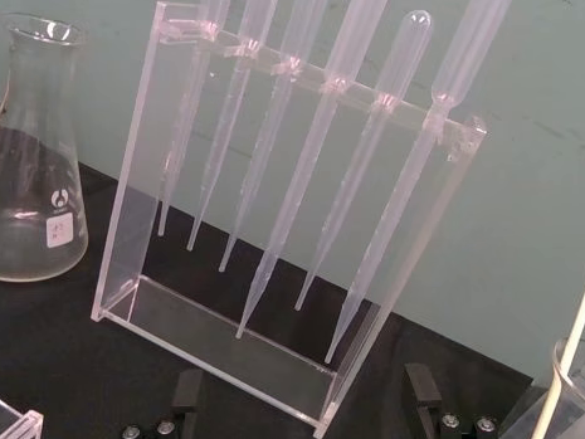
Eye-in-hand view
How far does the surface at (283, 281) lie from the point of view of this shot in cm? Roughly is fine. Tell me briefly.

41 cm from the camera.

Which is farther from the spot the photo was taken from, the surface at (88, 277) or the surface at (316, 190)? Tell me briefly.

The surface at (316, 190), by depth.

Identify the one closer to the camera: the surface at (289, 414) or the surface at (98, 200). Tell me briefly.

The surface at (289, 414), by the look of it.

Distance of the surface at (34, 200) from the lens in cm? Roughly is fine. Tell me briefly.

Its depth is about 29 cm.

What distance is the surface at (425, 276) from the camera at in cm? Roughly is fine. Tell me briefly.

That's 68 cm.

For the log: distance between the surface at (283, 281) and the surface at (88, 277) in cm? Roughly is fine. Tell me briefly.

My estimate is 15 cm.

